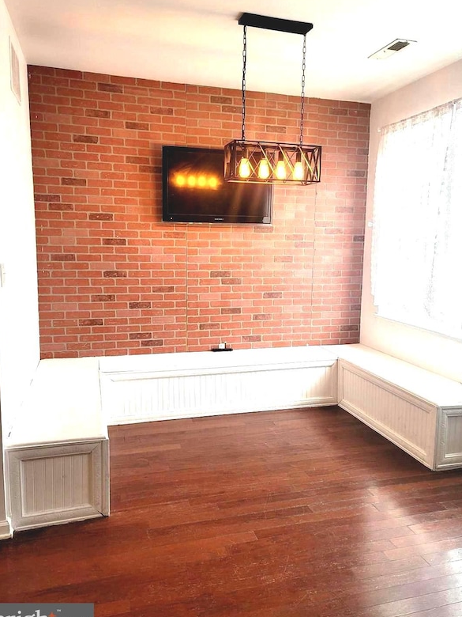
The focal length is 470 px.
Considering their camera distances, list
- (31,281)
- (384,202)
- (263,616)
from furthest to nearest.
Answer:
(384,202)
(31,281)
(263,616)

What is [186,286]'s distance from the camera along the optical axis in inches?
171

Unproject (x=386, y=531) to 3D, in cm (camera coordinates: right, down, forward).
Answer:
(85, 122, 256)

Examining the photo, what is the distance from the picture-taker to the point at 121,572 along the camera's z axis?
7.32 ft

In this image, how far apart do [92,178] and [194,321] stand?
1.56 m

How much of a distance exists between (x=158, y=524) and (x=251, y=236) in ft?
8.90

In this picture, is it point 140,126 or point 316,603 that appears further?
point 140,126

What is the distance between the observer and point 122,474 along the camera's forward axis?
125 inches

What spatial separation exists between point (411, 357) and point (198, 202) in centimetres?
235

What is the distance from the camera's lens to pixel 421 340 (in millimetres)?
3988

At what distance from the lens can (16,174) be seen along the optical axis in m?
3.08

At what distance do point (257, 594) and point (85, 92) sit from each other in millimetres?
3805

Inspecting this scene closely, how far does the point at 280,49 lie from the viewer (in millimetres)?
3307

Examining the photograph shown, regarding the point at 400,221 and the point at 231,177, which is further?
the point at 400,221

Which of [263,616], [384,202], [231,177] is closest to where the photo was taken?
[263,616]

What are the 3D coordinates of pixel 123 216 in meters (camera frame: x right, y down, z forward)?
(-0.95, -0.81, 4.12)

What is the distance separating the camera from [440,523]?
8.70ft

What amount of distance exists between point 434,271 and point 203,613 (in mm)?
2911

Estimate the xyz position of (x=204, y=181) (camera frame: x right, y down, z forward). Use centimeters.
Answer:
(-23, -114, 420)

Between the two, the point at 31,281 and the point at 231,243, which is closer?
the point at 31,281

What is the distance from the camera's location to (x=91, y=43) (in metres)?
3.29

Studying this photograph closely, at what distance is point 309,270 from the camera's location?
4677 millimetres

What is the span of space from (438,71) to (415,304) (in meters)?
1.86
